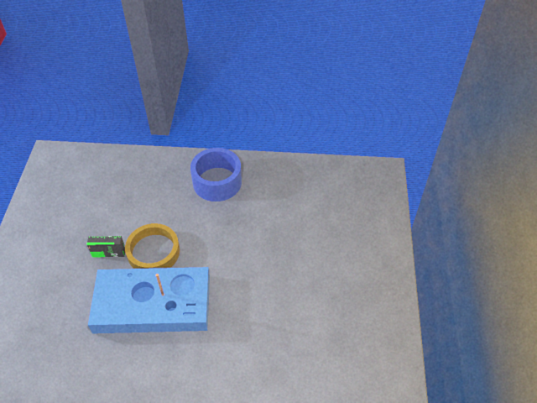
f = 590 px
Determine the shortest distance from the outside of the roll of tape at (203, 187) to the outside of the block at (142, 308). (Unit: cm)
16.5
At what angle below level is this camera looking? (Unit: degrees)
52
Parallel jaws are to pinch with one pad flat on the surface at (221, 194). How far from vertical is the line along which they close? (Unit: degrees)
90
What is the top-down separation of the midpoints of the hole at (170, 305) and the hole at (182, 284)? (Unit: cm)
4.2
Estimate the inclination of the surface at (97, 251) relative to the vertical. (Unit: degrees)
0
